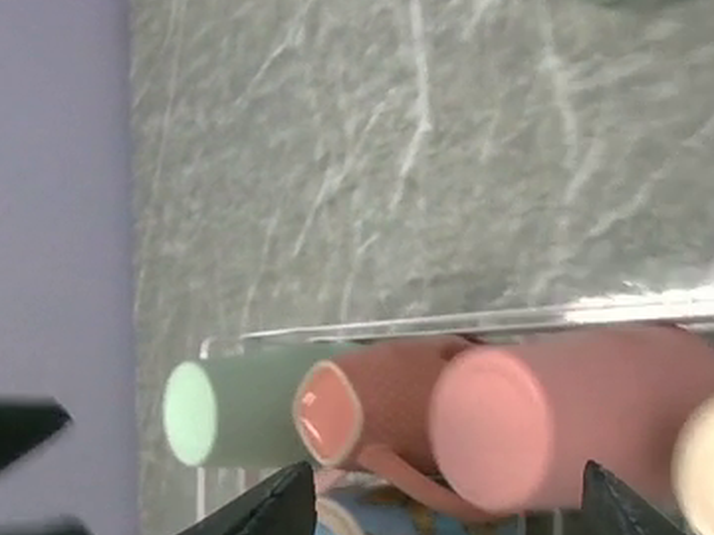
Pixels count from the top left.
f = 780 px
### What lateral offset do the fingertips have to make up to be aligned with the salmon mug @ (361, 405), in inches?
Approximately 1.9 inches to the left.

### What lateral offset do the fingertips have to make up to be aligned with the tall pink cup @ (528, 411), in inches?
Approximately 1.0 inches to the right.

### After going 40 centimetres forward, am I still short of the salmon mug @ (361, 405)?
No

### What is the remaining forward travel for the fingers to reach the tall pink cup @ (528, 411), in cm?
8.8 centimetres along the approach axis.

